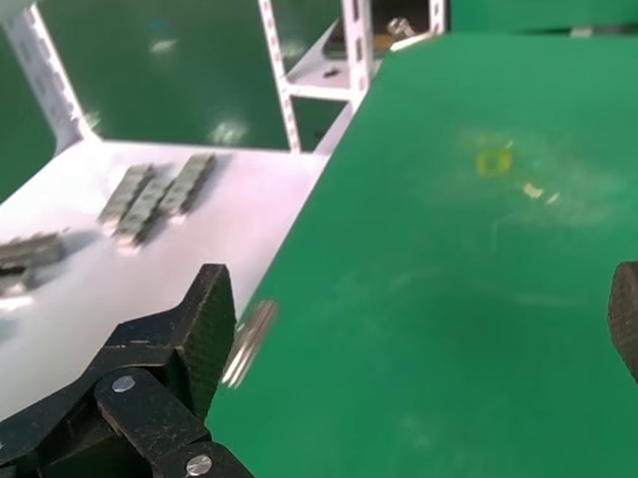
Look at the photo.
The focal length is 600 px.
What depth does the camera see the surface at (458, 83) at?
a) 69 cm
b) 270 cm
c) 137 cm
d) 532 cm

a)

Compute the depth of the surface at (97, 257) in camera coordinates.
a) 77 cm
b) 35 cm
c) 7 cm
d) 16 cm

a)

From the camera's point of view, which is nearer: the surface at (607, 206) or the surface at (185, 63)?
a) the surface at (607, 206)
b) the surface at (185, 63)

a)

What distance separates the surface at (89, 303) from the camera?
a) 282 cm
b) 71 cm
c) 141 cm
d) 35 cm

b)

